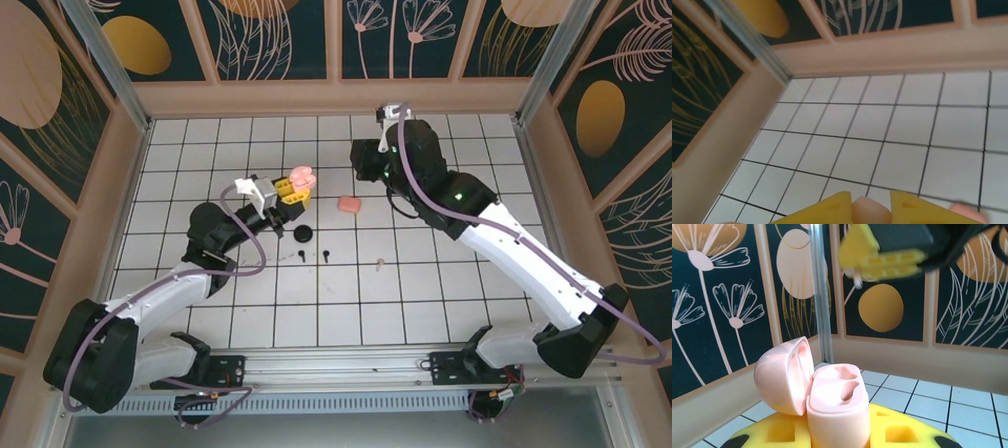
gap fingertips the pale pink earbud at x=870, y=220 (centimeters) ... 0.6
